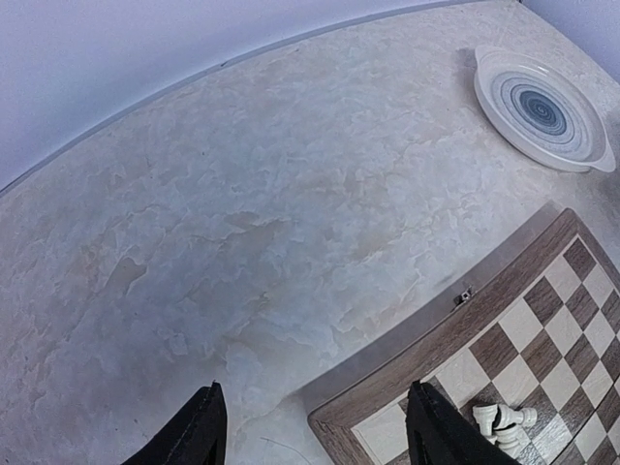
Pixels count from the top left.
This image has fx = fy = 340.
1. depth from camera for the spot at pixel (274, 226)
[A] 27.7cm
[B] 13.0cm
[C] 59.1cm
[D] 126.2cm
A
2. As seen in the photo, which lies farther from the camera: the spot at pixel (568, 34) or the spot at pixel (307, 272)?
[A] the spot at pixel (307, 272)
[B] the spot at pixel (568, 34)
B
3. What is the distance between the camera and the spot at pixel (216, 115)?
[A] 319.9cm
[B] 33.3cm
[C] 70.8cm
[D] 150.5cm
B
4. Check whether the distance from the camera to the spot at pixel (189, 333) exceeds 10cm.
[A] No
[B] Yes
B
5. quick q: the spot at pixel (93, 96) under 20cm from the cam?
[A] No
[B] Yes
A
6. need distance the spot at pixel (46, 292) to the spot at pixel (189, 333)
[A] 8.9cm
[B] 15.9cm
B
